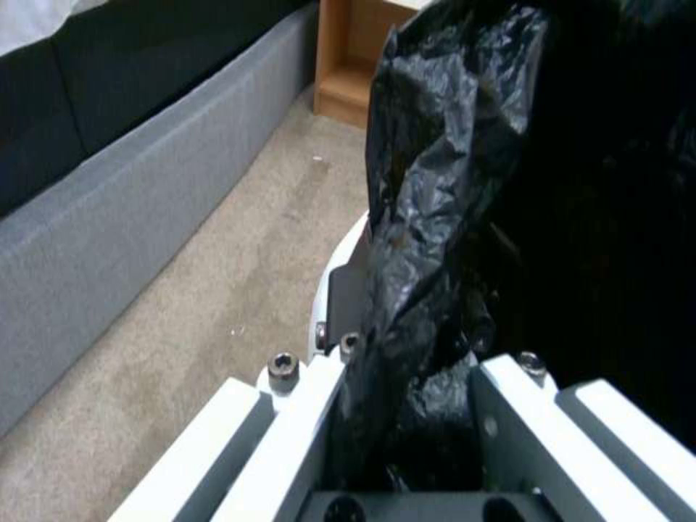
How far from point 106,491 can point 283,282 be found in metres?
0.34

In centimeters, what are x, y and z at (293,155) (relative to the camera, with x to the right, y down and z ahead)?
(-14.0, -20.4, 91.2)

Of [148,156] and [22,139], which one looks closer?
[22,139]

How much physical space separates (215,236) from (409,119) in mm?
650

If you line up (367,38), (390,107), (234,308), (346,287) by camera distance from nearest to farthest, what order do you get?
(390,107) → (346,287) → (234,308) → (367,38)

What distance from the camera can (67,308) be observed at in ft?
1.52

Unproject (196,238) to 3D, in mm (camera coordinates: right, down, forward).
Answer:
(-292, -34, 688)

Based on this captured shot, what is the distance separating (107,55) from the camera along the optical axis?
0.47m

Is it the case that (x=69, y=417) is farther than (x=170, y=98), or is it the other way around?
(x=170, y=98)

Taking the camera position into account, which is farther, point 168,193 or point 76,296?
point 168,193

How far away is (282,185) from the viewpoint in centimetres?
82.8

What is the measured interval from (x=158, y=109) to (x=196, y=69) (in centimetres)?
10.7

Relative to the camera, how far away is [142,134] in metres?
0.54

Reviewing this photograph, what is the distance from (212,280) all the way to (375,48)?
0.83m

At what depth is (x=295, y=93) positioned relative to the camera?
1.03 meters

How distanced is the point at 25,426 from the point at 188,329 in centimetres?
20.6

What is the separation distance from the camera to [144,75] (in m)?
0.53

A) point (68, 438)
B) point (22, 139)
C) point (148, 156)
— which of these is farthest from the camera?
point (148, 156)

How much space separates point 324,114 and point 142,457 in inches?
32.77

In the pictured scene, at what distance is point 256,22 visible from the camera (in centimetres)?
79.4

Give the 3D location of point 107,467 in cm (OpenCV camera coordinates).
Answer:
(-29.3, 18.8, 43.1)

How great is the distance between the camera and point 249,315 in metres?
0.60

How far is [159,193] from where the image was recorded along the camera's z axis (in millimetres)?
579
